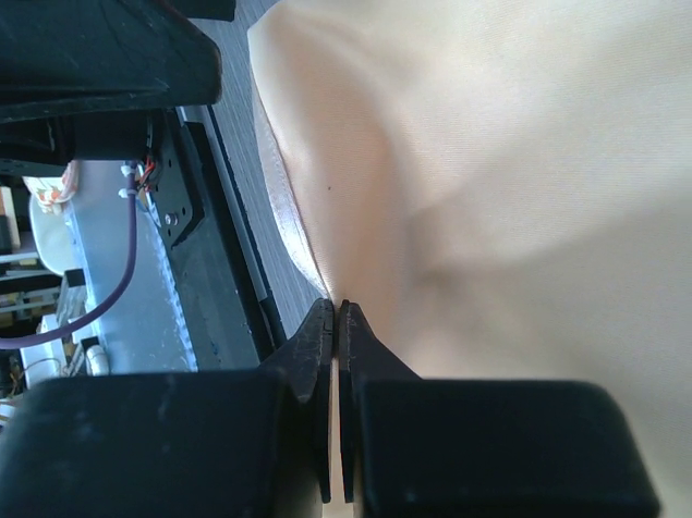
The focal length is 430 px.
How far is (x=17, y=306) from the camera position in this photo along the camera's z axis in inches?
130.56

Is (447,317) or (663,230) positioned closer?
(663,230)

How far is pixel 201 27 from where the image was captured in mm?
271

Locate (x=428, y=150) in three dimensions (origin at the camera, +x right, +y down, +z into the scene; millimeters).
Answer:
(29, -37, 147)

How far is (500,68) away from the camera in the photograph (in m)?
0.128

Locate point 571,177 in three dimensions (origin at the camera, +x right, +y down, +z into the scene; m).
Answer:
(0.064, -0.023, 0.119)

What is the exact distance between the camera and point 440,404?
1.29 inches

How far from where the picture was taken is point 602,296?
0.387 ft

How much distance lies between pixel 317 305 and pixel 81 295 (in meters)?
0.683

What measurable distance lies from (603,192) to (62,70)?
135 mm

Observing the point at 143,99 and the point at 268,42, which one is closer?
the point at 143,99

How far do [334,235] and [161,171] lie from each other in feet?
0.814

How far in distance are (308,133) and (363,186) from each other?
0.084 feet

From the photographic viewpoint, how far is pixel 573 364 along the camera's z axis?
126 mm

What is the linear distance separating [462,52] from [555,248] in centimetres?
6.7

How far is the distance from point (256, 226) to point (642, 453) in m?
0.209

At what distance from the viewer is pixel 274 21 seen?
0.146m

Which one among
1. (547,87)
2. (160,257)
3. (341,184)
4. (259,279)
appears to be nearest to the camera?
(547,87)

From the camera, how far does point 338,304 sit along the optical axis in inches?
5.40

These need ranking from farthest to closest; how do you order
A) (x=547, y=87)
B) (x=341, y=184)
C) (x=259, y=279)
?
(x=259, y=279) → (x=341, y=184) → (x=547, y=87)

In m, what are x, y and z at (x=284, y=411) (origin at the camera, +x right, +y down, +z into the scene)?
(-0.005, 0.014, 0.038)

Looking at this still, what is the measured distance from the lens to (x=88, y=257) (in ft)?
2.083

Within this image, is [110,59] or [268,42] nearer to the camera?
[110,59]
